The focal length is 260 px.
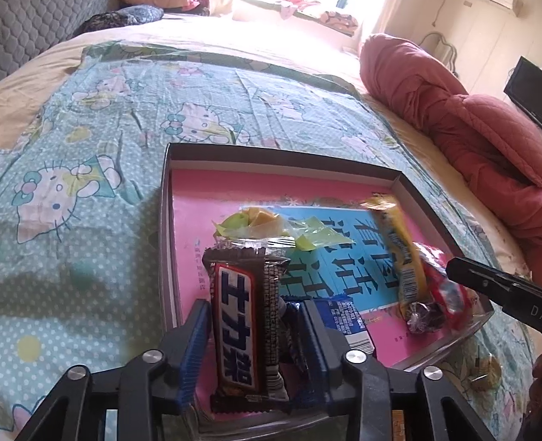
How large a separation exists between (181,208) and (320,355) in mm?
162

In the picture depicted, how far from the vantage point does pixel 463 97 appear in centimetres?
56.6

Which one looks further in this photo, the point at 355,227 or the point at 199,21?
the point at 199,21

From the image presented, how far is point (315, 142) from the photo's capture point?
0.369 metres

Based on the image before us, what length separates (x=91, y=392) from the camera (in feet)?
0.170

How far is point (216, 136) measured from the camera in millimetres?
300

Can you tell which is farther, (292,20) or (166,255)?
(292,20)

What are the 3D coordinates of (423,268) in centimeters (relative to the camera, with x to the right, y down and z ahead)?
(13.5, 3.9, 20.1)

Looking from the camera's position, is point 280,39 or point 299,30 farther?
point 299,30

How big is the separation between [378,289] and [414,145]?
1.657 ft

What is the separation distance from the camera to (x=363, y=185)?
323 mm

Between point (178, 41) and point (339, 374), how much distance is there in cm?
80.9

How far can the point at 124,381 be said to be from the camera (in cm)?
5.6

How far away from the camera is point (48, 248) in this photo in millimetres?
132

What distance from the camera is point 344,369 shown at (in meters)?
0.070

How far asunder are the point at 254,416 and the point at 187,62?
57.6cm

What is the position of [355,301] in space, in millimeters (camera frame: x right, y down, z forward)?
(66, 61, 190)

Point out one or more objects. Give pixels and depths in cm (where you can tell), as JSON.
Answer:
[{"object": "small snack", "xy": [484, 373]}, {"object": "green-yellow candy", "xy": [258, 224], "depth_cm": 17.7}, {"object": "red quilt", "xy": [475, 134]}, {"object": "yellow packet", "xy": [398, 245], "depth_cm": 21.0}, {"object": "brown chocolate bar", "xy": [245, 322], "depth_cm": 10.9}]
